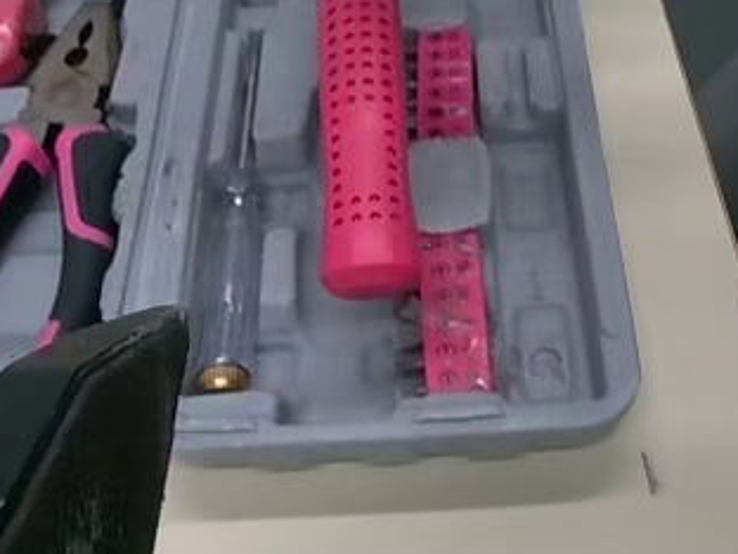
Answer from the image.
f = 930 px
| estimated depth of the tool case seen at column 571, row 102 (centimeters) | 26.2 |
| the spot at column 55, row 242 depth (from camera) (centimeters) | 26.7 |
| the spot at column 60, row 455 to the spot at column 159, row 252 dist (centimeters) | 18.5 |
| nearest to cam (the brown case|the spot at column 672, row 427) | Not visible. |
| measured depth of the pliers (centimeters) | 27.3 |
